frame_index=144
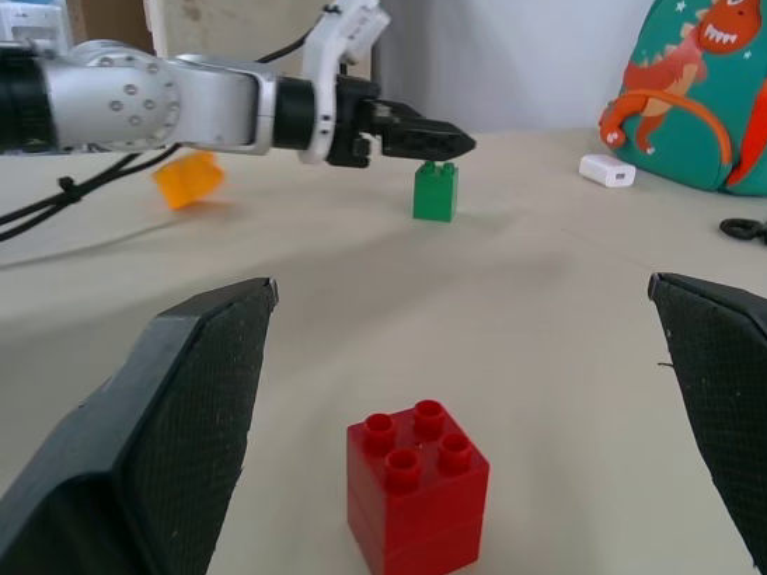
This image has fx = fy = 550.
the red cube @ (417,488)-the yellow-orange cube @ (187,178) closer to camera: the red cube
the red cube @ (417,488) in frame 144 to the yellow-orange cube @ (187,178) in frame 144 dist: 356 millimetres
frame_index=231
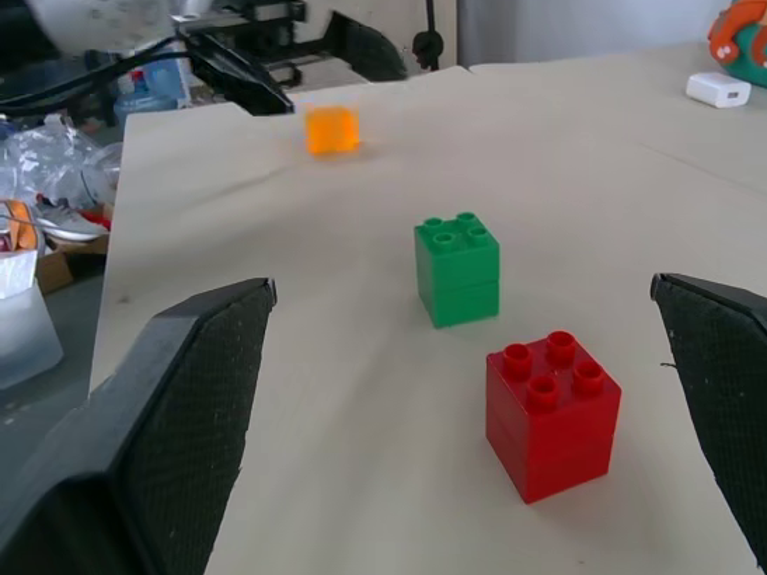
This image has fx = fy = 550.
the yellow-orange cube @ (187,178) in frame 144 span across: 48 millimetres
